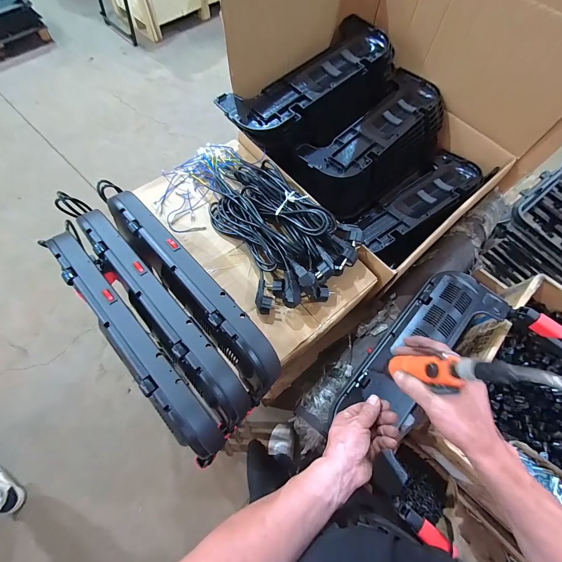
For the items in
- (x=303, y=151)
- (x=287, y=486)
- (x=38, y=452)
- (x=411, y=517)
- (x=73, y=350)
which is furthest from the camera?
(x=73, y=350)

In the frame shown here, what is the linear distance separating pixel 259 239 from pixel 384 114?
525 mm

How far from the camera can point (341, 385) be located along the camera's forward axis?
0.57m

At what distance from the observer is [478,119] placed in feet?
2.53

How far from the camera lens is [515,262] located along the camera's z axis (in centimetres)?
143.6

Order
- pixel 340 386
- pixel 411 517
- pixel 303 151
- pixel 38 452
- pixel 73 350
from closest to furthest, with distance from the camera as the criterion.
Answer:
pixel 411 517 → pixel 340 386 → pixel 303 151 → pixel 38 452 → pixel 73 350

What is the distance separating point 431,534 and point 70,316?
1.80 meters

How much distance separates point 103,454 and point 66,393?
13.59 inches

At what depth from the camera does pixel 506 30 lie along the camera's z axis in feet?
2.08

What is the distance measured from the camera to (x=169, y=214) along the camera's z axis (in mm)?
653

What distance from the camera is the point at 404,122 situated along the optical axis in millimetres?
746

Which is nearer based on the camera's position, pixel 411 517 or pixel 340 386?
pixel 411 517

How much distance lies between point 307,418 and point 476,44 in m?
0.98

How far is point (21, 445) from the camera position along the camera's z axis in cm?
123.7

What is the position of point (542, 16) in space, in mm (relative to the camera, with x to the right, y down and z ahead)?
(553, -558, 582)

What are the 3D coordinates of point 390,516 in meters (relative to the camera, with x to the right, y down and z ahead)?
(0.197, 0.425, 0.496)

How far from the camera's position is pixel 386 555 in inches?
12.33

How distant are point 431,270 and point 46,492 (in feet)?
5.77

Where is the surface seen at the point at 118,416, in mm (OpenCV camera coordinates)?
(-807, 673, 1365)

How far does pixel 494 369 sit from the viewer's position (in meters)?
0.29

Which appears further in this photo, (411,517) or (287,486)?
(411,517)

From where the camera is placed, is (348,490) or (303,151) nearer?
(348,490)

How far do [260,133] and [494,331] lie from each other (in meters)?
0.75
